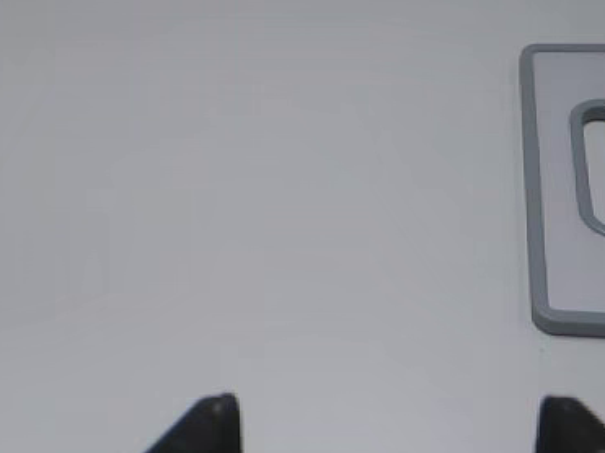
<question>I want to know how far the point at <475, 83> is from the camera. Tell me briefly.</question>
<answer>About 53 cm.</answer>
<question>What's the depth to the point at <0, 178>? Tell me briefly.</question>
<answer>Maybe 52 cm.</answer>
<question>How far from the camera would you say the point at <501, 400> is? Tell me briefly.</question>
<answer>Close to 37 cm.</answer>
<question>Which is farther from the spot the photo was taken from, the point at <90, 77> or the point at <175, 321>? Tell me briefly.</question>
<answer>That's the point at <90, 77>.</answer>
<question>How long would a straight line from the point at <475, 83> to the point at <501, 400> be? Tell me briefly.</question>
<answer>~23 cm</answer>
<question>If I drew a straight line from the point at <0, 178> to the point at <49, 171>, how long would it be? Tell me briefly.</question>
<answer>approx 3 cm</answer>
